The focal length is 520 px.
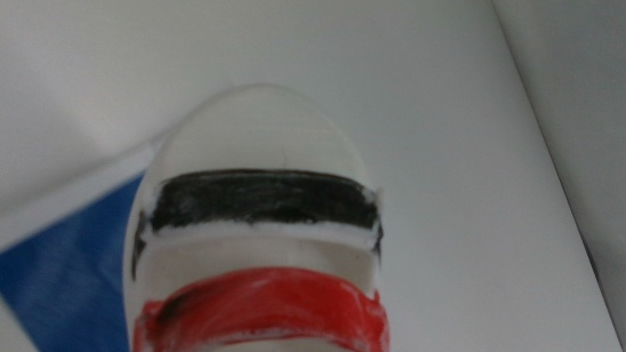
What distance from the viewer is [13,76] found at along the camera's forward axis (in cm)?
19.6

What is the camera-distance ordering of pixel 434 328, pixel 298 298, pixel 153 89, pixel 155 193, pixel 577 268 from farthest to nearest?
pixel 577 268, pixel 434 328, pixel 153 89, pixel 155 193, pixel 298 298

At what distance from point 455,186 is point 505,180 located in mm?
41

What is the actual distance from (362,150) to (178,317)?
147 millimetres

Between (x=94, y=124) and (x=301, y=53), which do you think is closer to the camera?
(x=94, y=124)

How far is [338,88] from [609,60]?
18.7 cm

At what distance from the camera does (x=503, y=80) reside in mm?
310

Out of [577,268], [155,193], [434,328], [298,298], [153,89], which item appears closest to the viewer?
[298,298]

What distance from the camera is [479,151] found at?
0.31 meters

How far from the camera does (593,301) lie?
37.6 cm

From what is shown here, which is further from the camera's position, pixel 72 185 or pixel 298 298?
pixel 72 185

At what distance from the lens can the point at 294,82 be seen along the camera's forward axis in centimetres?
25.1

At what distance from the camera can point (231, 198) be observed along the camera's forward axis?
185 millimetres

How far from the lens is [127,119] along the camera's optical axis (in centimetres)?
21.6

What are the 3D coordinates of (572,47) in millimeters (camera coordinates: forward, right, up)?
(329, 167, 83)

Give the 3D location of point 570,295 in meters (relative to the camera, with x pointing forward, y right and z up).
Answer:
(0.365, 0.183, -0.085)

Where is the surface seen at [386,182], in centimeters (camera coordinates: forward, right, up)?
(28.1, 4.0, -0.3)

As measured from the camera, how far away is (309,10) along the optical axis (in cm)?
25.1

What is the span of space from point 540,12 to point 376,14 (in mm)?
120

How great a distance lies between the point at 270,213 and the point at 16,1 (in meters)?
0.12

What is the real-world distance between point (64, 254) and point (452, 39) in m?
0.22

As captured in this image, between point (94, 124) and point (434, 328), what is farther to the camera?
point (434, 328)

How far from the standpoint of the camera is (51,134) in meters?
0.20
